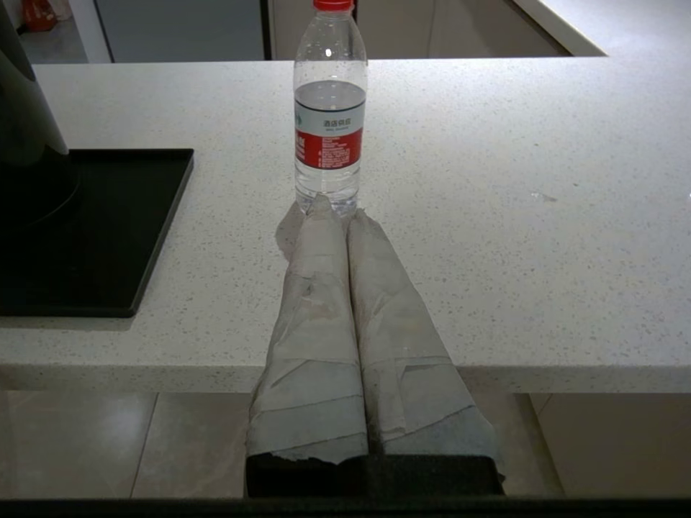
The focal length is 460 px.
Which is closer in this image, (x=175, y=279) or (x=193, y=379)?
(x=193, y=379)

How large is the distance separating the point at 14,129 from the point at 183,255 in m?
0.182

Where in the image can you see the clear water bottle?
(330,116)

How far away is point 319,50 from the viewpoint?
0.369m

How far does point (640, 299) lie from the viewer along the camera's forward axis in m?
0.412

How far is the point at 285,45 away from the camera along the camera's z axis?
1.831m

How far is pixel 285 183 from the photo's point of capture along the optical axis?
0.515 metres

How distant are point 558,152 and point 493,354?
12.68 inches

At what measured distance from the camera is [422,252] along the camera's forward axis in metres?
0.441

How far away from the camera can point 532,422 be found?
118.3cm

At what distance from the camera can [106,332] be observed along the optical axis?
1.176ft

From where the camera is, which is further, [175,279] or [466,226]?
[466,226]

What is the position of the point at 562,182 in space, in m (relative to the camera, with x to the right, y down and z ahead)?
(0.238, -0.084, 0.530)

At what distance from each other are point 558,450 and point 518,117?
82.1 cm

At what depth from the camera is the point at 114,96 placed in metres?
0.659

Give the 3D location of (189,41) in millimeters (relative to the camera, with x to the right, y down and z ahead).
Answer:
(-590, -827, 1715)

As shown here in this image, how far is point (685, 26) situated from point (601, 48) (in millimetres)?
222
